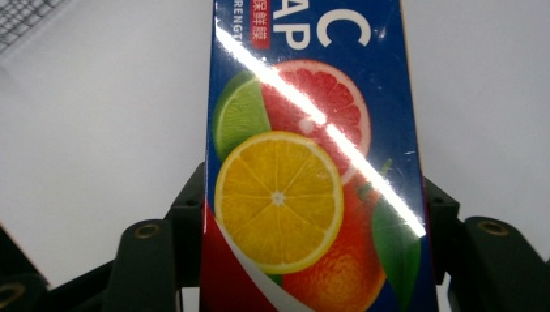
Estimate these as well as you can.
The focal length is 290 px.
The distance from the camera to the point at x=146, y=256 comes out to 6 centimeters.
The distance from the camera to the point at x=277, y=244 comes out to 6 centimeters.
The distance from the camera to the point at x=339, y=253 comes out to 6 centimeters.
